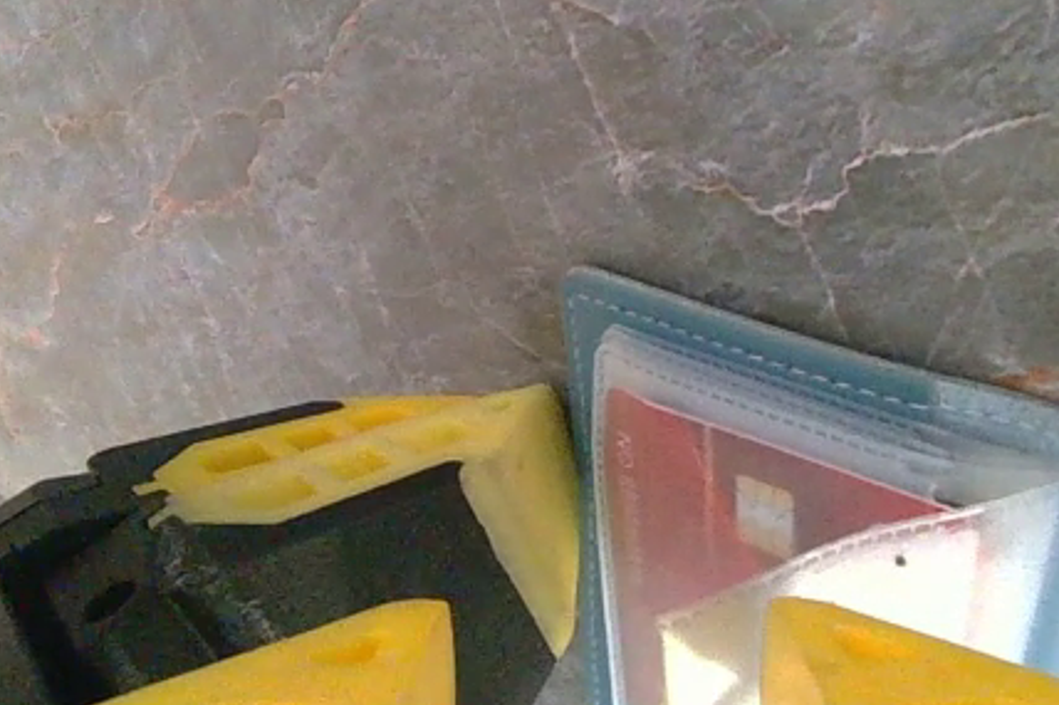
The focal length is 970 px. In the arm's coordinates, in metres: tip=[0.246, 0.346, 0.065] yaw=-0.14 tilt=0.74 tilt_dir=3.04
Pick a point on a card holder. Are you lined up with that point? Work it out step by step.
Card holder: pixel (793, 342)
Spot straight below the gripper: (815, 460)
Gap right in the image: about -0.008 m
Gap up in the image: about 0.010 m
Image right, in the arm's axes = (cos(yaw), sin(yaw)) = (cos(-0.14), sin(-0.14)) = (0.990, -0.140)
Image up, in the arm's axes = (-sin(yaw), cos(yaw)) = (0.140, 0.990)
Move = gap right * image right + gap up * image up = -0.008 * (0.990, -0.140) + 0.010 * (0.140, 0.990) = (-0.007, 0.011) m
Target = tip + move = (0.246, 0.346) + (-0.007, 0.011) = (0.239, 0.357) m
Length of the move = sqrt((-0.007)^2 + 0.011^2) = 0.013 m
Lined up (within 0.02 m)? 0.013 < 0.02, so yes
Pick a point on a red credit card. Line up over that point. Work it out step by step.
Red credit card: pixel (768, 498)
Spot straight below the gripper: (815, 460)
Gap right in the image: about -0.006 m
Gap up in the image: about -0.009 m
Image right, in the arm's axes = (cos(yaw), sin(yaw)) = (cos(-0.14), sin(-0.14)) = (0.990, -0.140)
Image up, in the arm's axes = (-sin(yaw), cos(yaw)) = (0.140, 0.990)
Move = gap right * image right + gap up * image up = -0.006 * (0.990, -0.140) + (-0.009) * (0.140, 0.990) = (-0.007, -0.008) m
Target = tip + move = (0.246, 0.346) + (-0.007, -0.008) = (0.239, 0.338) m
Length of the move = sqrt((-0.007)^2 + (-0.008)^2) = 0.011 m
Lined up to begin with (within 0.02 m)? 0.011 < 0.02, so yes
